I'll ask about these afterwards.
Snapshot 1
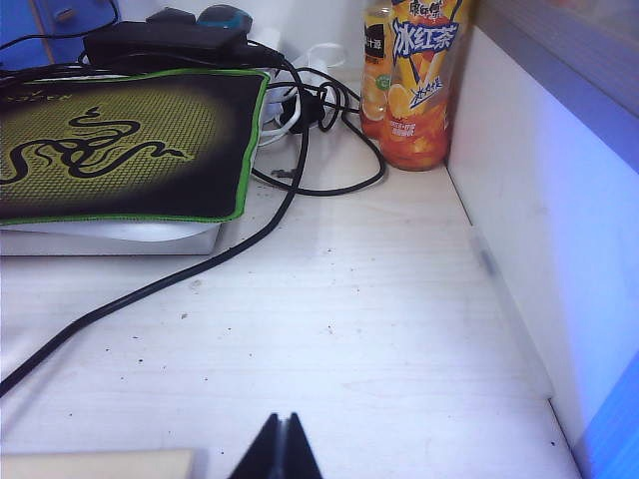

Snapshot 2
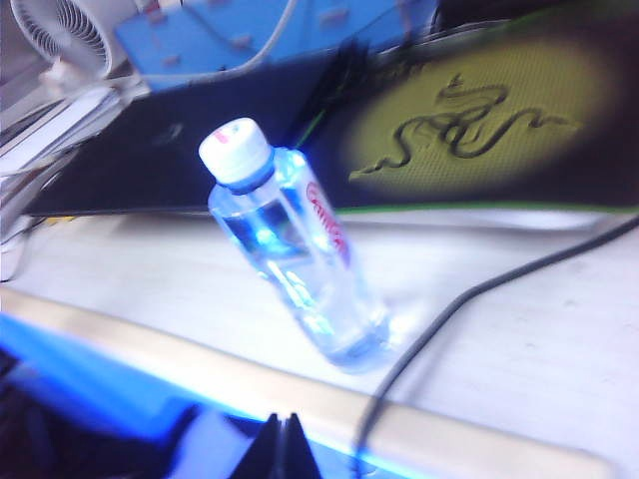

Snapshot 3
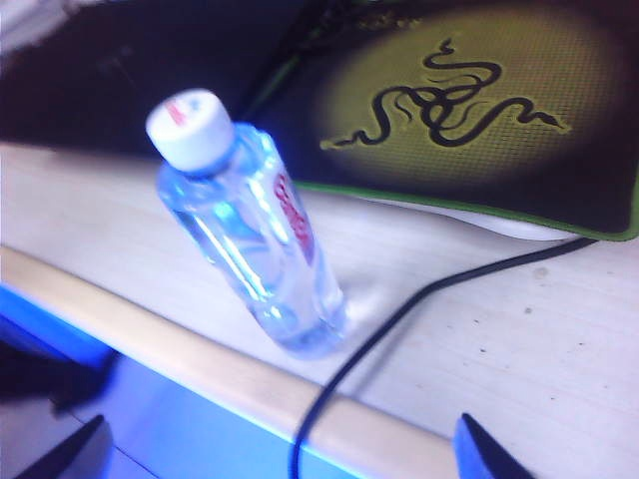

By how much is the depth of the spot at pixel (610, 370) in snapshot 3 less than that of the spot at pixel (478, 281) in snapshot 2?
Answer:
74mm
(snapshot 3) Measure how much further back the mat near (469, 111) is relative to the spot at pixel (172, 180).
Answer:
110mm
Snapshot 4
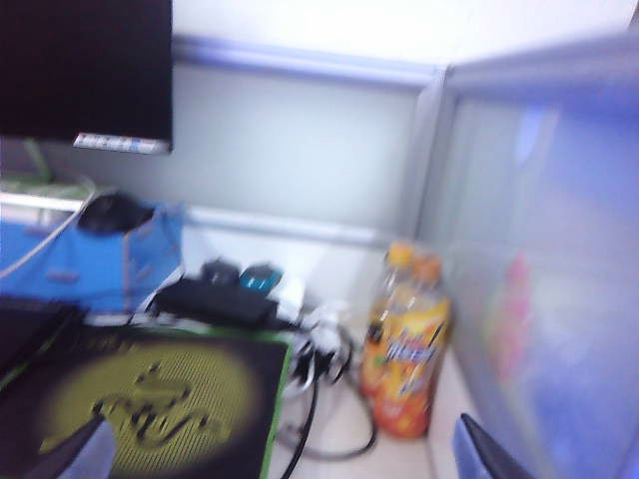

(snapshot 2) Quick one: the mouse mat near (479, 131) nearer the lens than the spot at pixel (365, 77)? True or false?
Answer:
True
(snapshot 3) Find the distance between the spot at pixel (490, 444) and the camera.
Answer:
86mm
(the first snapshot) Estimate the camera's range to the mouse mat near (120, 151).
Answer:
333mm
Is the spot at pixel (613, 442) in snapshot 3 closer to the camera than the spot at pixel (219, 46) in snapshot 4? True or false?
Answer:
True
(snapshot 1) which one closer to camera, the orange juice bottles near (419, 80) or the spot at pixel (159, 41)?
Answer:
The orange juice bottles near (419, 80)
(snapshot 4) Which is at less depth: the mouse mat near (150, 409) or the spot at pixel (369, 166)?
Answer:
The mouse mat near (150, 409)
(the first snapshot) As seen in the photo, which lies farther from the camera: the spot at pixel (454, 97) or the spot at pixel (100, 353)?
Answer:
The spot at pixel (454, 97)
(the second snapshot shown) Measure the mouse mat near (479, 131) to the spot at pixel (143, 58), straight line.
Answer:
619mm
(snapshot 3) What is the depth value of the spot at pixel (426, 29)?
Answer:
389mm
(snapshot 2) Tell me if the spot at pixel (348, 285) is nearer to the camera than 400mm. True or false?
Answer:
True
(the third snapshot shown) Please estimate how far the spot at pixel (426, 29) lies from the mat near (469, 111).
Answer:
124mm
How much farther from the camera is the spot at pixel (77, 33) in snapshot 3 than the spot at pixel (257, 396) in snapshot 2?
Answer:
220mm
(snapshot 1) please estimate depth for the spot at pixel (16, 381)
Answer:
252mm
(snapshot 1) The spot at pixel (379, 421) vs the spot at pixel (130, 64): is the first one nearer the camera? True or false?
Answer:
True
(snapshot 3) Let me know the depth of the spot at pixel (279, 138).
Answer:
347mm
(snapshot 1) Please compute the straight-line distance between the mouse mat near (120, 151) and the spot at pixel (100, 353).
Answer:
147mm
